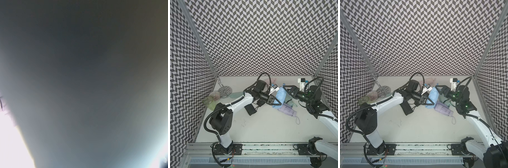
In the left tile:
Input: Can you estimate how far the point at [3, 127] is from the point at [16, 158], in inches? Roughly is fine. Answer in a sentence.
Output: The point at [16, 158] and the point at [3, 127] are 3 inches apart.
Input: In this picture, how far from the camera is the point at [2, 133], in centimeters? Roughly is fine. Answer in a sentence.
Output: In camera coordinates, the point at [2, 133] has a depth of 20 centimeters.
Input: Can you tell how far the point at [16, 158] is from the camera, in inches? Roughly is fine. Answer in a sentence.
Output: The point at [16, 158] sits 8 inches from the camera.
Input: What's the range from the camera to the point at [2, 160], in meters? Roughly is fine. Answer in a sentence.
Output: The distance between the lens and the point at [2, 160] is 0.19 meters.
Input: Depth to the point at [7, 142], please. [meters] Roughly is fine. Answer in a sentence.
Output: The distance between the lens and the point at [7, 142] is 0.20 meters.
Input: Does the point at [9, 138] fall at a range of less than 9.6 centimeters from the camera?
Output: Nope.
